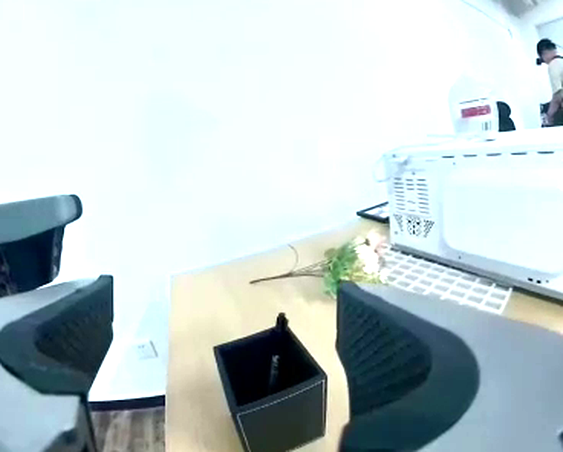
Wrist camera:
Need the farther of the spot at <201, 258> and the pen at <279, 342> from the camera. The spot at <201, 258>
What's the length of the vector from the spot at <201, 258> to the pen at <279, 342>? 648 millimeters
